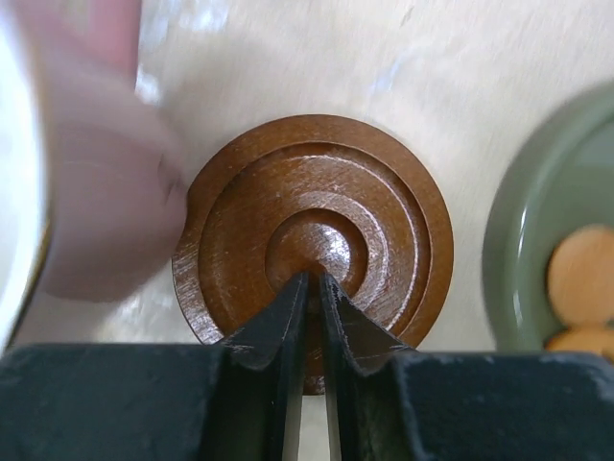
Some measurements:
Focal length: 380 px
Say the depth of point (515,46). About 6.1 inches from the camera.
How long would a straight line from point (453,210) to point (234,341) be? Looks like 4.5 inches.
Please report the distance between the lens and point (234,341). I'd estimate 3.2 inches.
Please compute the straight-line distance between point (415,104) and point (401,130). ~0.5 inches
